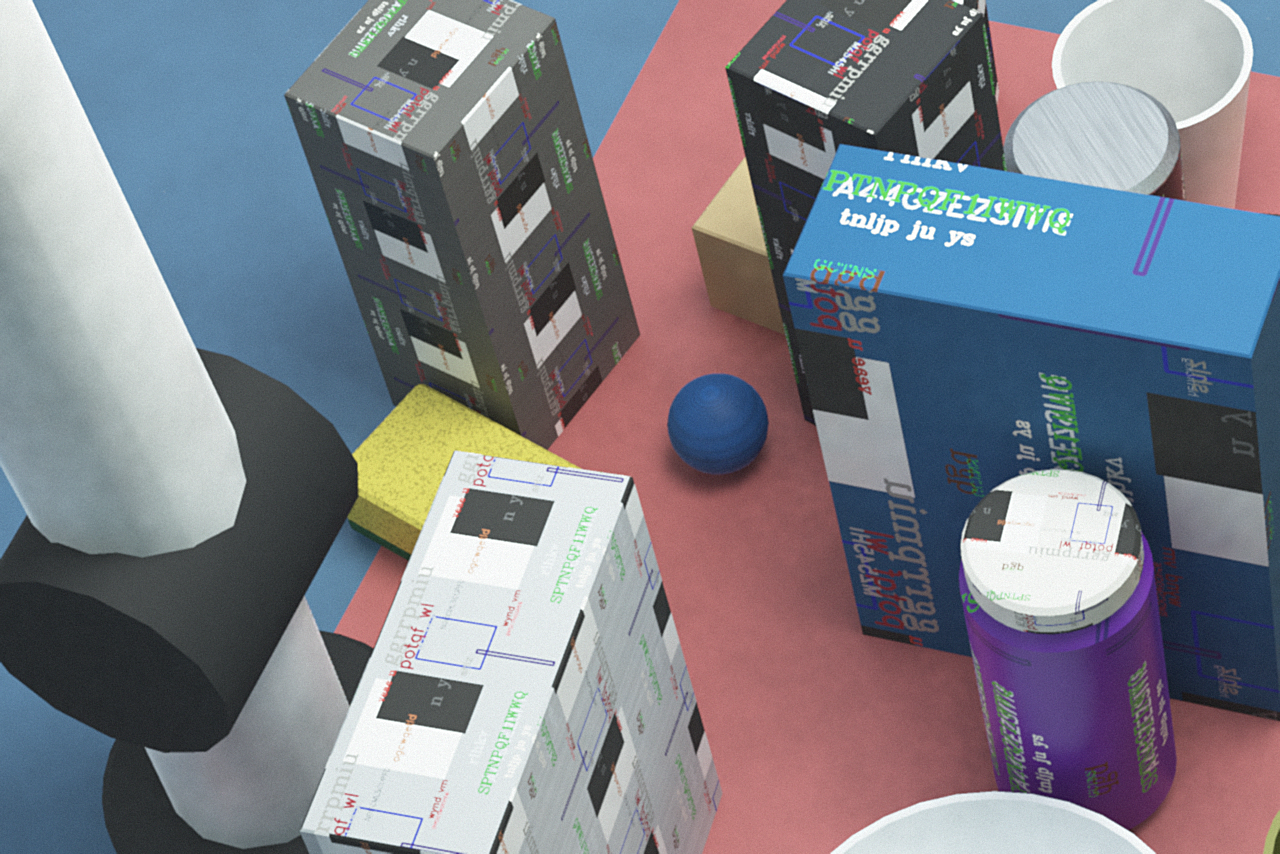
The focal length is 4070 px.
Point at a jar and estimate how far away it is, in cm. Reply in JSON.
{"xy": [1069, 645], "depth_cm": 137.6}
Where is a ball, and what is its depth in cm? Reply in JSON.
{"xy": [717, 423], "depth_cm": 157.8}
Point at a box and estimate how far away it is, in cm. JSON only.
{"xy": [468, 207], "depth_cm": 151.1}
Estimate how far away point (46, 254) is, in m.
1.247
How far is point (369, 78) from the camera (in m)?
1.508
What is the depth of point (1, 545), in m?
1.650
